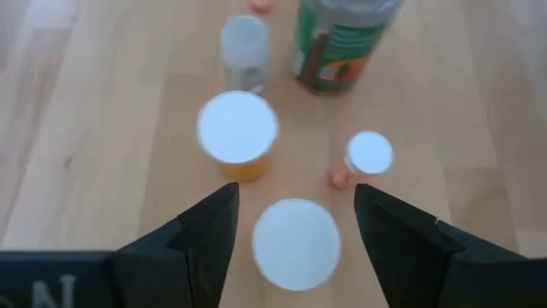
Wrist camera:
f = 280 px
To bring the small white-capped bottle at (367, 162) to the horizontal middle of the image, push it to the left.
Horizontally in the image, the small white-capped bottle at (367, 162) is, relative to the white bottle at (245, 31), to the right.
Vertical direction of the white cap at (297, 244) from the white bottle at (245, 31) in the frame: down
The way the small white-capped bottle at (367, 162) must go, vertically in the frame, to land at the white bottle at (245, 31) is up.
